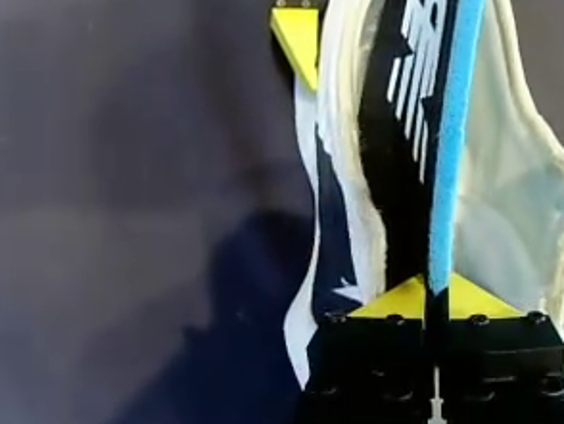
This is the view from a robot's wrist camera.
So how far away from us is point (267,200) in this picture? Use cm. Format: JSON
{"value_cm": 20.5}
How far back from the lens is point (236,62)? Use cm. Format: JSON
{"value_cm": 20.8}
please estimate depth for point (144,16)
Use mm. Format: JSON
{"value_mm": 212}
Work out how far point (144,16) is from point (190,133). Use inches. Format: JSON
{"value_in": 3.1}
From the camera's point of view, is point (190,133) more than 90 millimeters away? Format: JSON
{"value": true}
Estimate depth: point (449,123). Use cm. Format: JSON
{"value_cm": 8.4}
